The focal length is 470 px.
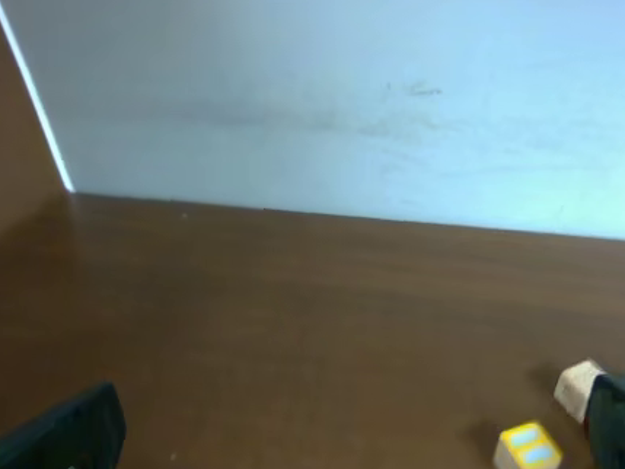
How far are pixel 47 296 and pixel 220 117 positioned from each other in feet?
0.948

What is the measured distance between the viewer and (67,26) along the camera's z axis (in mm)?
620

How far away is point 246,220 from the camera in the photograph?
0.647m

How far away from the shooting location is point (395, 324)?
459 millimetres

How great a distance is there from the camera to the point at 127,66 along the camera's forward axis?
62.5 cm

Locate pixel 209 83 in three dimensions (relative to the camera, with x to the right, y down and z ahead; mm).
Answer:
(-128, -189, 607)

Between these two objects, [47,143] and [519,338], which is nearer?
[519,338]

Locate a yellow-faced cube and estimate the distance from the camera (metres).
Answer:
(528,456), 0.299 metres

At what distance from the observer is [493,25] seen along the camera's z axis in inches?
19.17

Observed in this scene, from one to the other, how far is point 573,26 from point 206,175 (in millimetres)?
488

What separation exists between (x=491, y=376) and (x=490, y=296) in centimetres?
11.1

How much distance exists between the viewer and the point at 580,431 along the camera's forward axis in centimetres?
34.3

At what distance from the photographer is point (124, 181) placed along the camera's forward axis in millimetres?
719

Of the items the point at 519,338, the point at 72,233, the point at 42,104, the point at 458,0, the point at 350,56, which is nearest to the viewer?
the point at 519,338

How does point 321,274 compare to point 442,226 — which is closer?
point 321,274

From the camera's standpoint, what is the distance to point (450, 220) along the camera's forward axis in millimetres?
617

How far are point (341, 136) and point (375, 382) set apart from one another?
1.047 ft

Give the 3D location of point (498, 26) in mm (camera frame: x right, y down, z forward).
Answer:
(199, -222, 486)
